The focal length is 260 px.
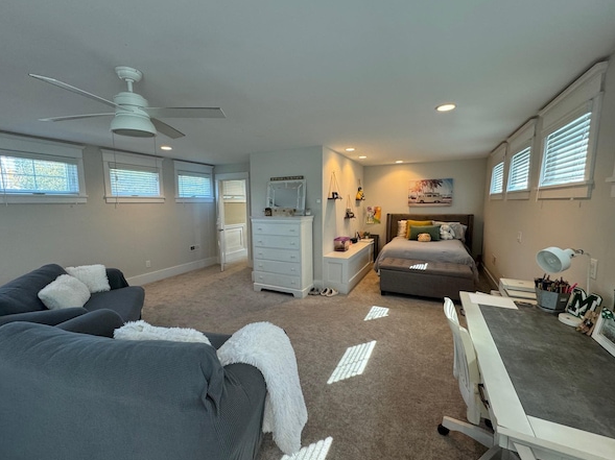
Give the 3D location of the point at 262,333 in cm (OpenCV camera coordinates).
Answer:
(-25, 57, 143)

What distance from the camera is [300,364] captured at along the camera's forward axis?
2342 mm

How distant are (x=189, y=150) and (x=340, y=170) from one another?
2.63 meters

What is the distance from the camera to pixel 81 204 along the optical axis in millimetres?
3871

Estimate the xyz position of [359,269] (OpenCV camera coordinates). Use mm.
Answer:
(943, 726, 4822)

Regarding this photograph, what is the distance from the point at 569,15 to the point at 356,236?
4.36 metres

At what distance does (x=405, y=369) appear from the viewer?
2.29 m

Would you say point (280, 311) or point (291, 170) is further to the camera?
point (291, 170)

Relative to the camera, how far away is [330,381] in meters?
2.13

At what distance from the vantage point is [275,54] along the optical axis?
155 cm

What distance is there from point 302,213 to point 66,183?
348 cm

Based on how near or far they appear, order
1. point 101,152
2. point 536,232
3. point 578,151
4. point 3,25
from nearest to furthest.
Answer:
point 3,25 < point 578,151 < point 536,232 < point 101,152

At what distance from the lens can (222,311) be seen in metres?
3.50

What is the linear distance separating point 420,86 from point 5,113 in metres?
3.80

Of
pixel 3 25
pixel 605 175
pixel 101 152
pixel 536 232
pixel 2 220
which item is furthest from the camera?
pixel 101 152

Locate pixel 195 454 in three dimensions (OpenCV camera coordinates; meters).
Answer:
(-0.36, 0.72, 0.82)

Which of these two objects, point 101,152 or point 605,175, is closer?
point 605,175

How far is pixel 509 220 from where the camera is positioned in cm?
355

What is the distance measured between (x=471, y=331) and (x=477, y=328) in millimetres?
68

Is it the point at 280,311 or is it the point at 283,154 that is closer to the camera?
the point at 280,311

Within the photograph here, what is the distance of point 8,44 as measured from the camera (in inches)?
54.8

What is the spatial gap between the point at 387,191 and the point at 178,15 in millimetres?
5626

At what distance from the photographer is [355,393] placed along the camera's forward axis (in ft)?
6.56
